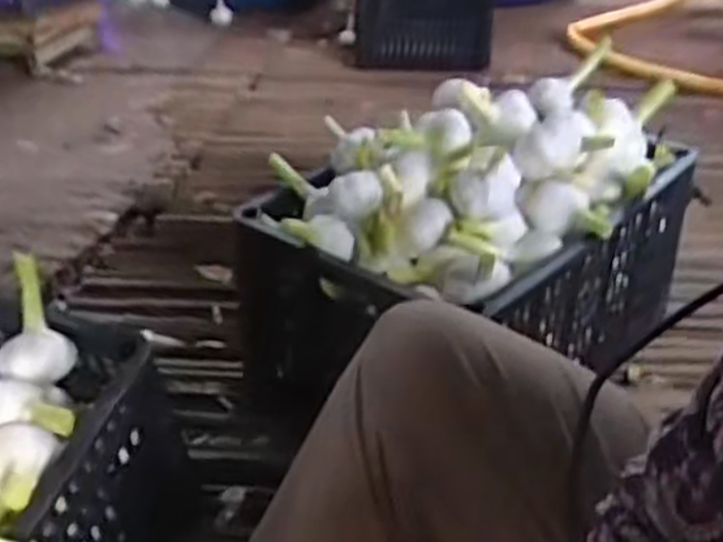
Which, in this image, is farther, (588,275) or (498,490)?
(588,275)

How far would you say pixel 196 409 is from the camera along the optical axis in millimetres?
1002

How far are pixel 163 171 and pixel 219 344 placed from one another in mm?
554

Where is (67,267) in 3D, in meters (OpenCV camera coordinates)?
(-0.430, -0.005, 1.297)

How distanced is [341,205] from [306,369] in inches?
8.13

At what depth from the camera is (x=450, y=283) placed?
793mm

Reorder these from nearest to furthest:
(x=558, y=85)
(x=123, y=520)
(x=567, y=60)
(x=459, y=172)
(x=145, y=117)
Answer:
(x=123, y=520) < (x=459, y=172) < (x=558, y=85) < (x=145, y=117) < (x=567, y=60)

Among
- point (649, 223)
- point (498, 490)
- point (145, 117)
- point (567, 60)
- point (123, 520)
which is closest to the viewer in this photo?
point (498, 490)

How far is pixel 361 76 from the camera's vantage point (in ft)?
6.69

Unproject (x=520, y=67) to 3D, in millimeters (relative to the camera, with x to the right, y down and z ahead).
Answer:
(376, -483, 2112)

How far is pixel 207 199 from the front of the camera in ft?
4.89

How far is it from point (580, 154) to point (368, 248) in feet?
0.80

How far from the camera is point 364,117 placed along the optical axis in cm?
200.9

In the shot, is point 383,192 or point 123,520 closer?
point 123,520

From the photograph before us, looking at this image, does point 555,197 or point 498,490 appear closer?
point 498,490

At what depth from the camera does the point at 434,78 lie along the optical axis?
209.5 cm

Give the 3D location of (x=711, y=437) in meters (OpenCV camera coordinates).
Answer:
(0.140, 0.067, 0.358)

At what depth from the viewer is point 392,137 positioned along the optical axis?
0.90m

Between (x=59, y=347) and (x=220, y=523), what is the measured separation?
25.1 centimetres

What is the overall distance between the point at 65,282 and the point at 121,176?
13.39 inches

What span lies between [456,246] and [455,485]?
0.32 m

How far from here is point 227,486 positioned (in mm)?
892

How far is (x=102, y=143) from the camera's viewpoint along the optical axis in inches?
66.58
